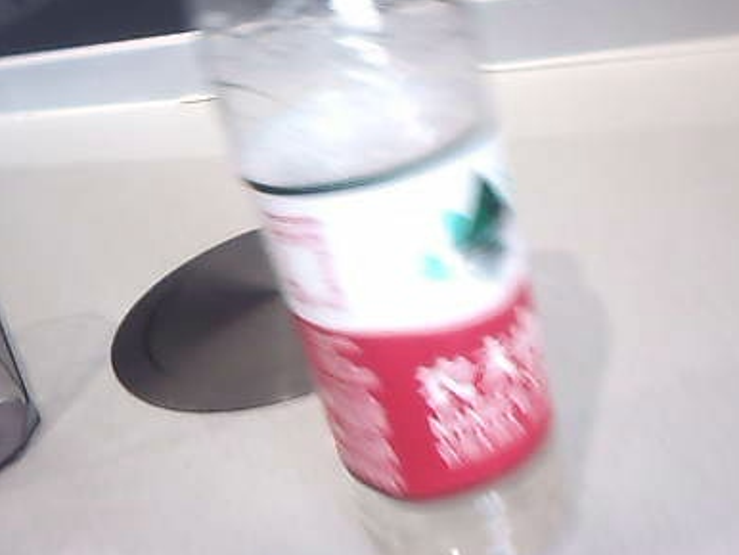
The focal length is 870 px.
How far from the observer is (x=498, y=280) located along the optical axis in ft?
0.622

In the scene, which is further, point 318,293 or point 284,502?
point 284,502

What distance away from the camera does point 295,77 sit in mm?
174

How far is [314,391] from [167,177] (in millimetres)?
326

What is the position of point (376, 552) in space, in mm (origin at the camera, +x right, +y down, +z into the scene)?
(2, 85, 269)

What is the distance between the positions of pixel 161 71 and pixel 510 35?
0.318m

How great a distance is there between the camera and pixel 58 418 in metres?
0.385

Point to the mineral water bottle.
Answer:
(383, 222)

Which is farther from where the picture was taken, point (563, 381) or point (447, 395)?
point (563, 381)

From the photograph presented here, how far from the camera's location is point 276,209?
7.64 inches

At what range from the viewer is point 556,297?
0.363 meters

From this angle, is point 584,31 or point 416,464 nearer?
point 416,464

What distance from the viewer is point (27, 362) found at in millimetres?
437

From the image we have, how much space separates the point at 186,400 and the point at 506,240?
216 mm

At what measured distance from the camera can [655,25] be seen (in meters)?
0.576

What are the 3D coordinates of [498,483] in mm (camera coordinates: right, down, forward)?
(32, 50, 214)

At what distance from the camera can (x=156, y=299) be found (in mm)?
457

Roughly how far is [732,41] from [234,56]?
0.468 m
